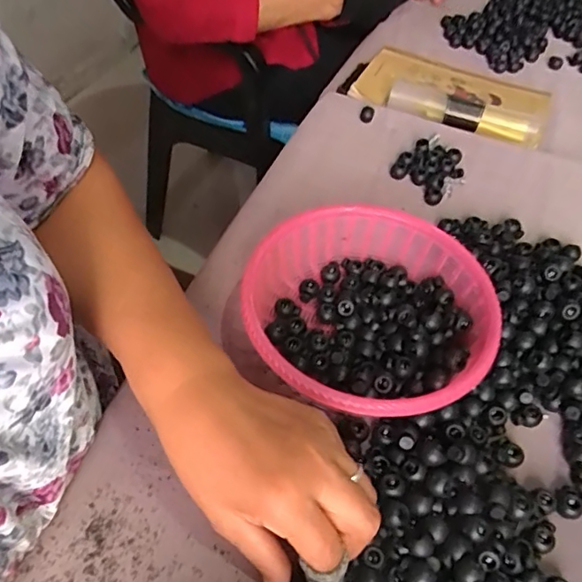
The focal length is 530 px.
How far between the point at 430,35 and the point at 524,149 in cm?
28.0

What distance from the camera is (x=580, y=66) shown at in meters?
0.716

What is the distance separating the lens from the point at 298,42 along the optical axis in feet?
2.628

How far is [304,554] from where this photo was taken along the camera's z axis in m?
0.246

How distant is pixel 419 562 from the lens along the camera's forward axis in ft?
0.910

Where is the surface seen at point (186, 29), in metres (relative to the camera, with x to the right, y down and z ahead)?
(-0.136, -0.332, 0.707)

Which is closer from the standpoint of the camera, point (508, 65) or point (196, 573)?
point (196, 573)

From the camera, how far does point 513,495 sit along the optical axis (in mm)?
308

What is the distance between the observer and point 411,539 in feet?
0.927

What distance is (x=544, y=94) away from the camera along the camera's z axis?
2.184 ft

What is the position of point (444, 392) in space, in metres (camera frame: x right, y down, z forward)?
(0.091, 0.061, 0.313)

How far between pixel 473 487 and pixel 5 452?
256 mm

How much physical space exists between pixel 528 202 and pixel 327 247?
210mm

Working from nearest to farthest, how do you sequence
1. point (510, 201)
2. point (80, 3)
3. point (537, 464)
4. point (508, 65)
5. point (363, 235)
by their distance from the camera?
1. point (537, 464)
2. point (363, 235)
3. point (510, 201)
4. point (508, 65)
5. point (80, 3)

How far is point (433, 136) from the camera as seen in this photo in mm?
560

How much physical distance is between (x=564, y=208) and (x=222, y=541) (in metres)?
0.422

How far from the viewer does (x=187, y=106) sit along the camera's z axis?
0.923m

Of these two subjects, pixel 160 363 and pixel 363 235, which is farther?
pixel 363 235

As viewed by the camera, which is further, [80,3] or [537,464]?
[80,3]

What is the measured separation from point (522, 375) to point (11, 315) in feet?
1.050

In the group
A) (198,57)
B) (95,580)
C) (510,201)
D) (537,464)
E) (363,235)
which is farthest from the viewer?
(198,57)

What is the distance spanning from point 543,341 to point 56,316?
31.8cm

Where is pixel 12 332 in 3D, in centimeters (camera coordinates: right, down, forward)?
(-11.6, 1.7, 21.4)
